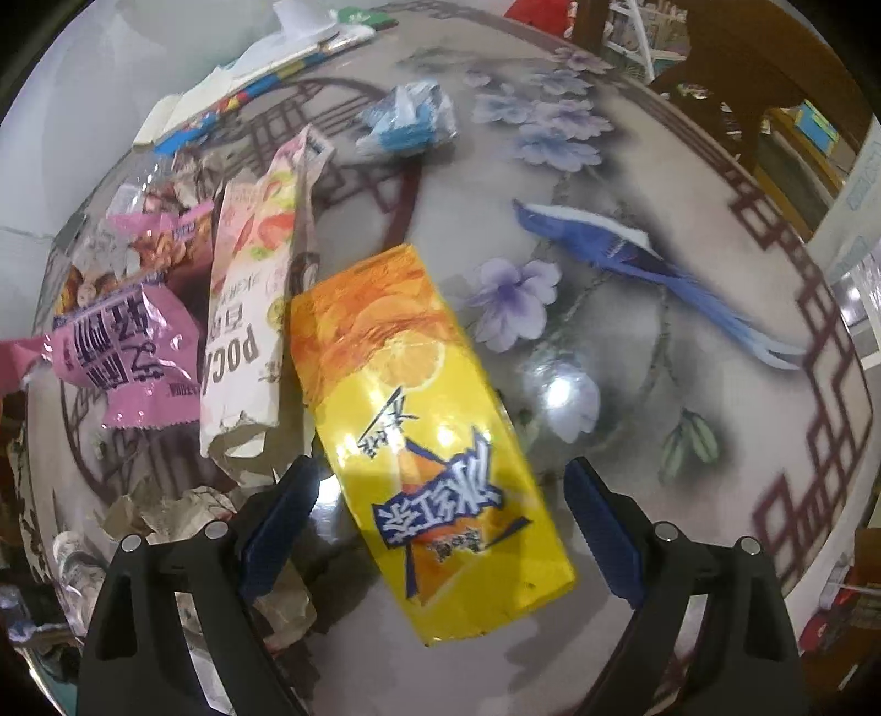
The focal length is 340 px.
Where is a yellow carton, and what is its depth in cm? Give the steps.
Position in the image: (419, 430)
Opposite edges: (339, 486), (505, 410)
Apparent size = √((505 − 339)² + (486 − 410)²) = 183 px
Real size ≈ 5.7 cm
Distance = focal length × real size / apparent size = 340 × 5.7 / 183 = 10.6 cm
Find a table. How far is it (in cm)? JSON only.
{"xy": [689, 385], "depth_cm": 12.9}
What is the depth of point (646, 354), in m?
0.135
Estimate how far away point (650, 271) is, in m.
0.145
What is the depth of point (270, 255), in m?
0.108
